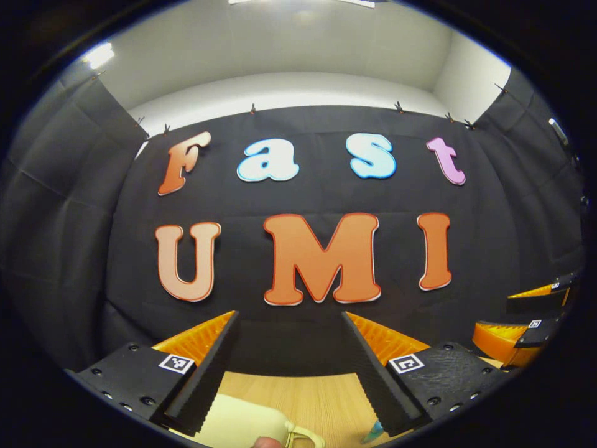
- The point at (x=201, y=258) is how far from the camera? In centimetres, please.
- 65.2 centimeters.
- Tell me: the point at (x=398, y=156) or the point at (x=196, y=275), which is nearer the camera?
- The point at (x=196, y=275).
- the depth at the point at (x=459, y=269)? In centimetres, please.
- 58.3 centimeters.
- Is the point at (x=408, y=140) at less than 40 centimeters from the camera?
- No.
